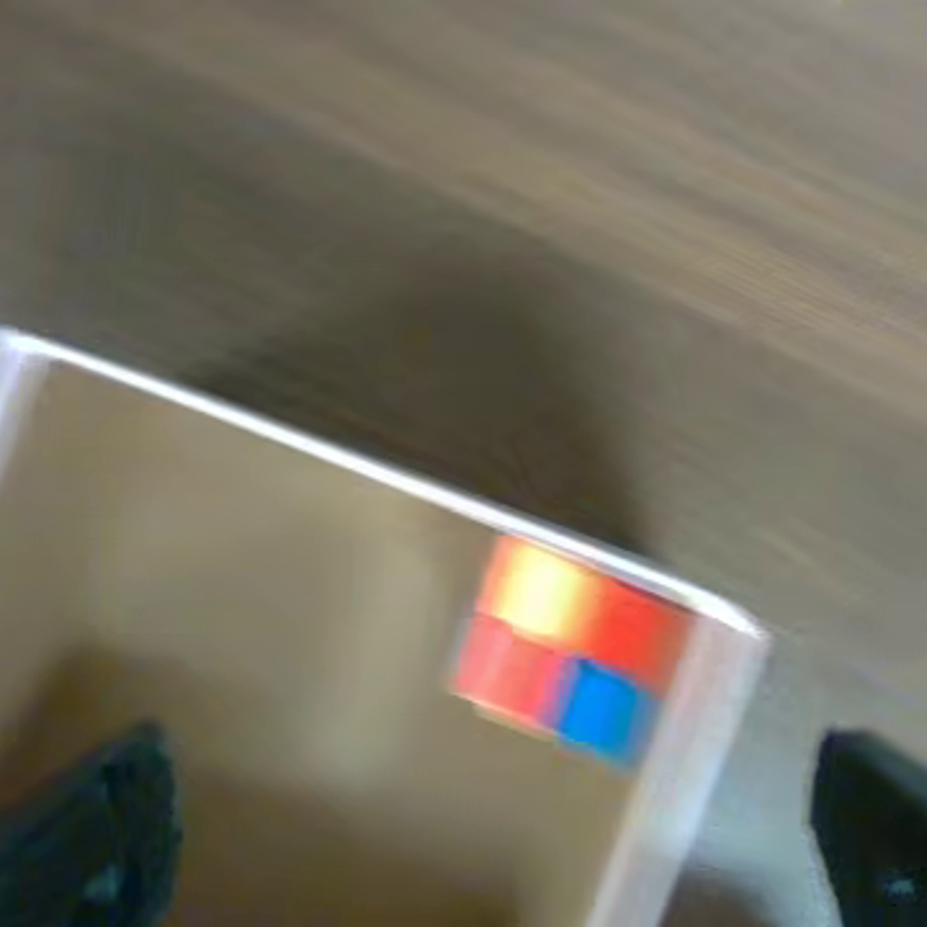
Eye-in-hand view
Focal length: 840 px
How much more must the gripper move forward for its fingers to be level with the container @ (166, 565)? The container @ (166, 565) lies ahead of the gripper tips, along the gripper axis, by 17.7cm.
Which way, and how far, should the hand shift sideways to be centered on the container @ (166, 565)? Taken left-right from the claw, the container @ (166, 565) is located 12.0cm to the left.
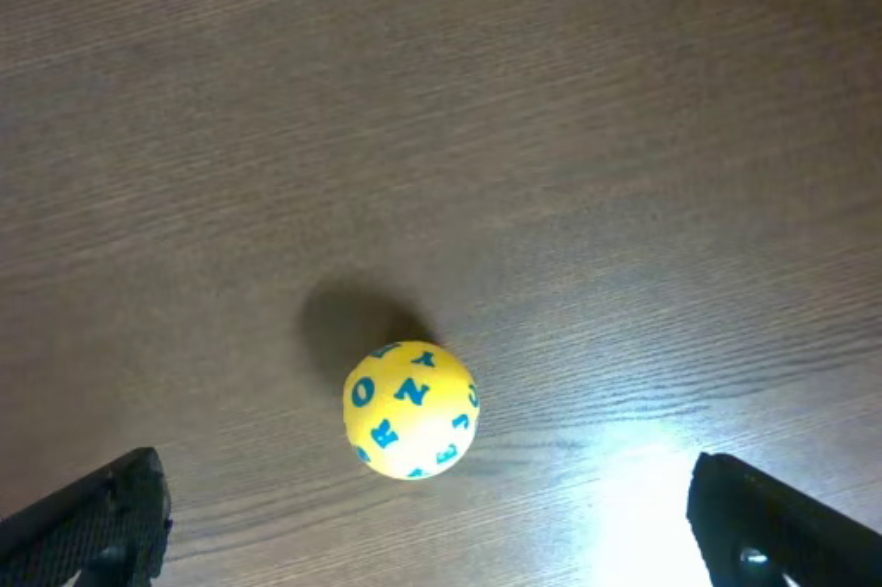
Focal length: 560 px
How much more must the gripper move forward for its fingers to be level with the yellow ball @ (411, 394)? The yellow ball @ (411, 394) lies ahead of the gripper tips, along the gripper axis, by 13.1cm.
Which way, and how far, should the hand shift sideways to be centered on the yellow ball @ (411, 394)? Taken left-right from the claw, the yellow ball @ (411, 394) is located 1.1cm to the left.
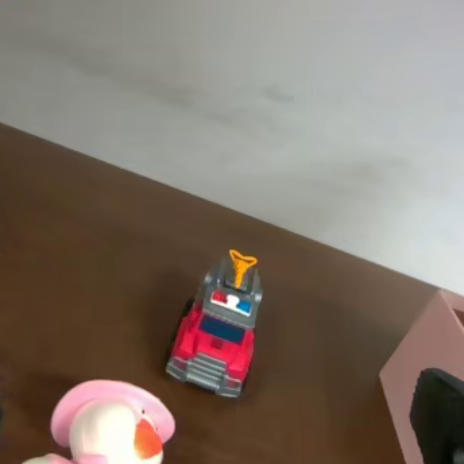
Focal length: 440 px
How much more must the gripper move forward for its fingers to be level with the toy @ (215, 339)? The toy @ (215, 339) lies ahead of the gripper tips, along the gripper axis, by 17.9cm.
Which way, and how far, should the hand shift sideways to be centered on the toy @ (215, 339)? Taken left-right from the claw, the toy @ (215, 339) is located 0.5cm to the right.
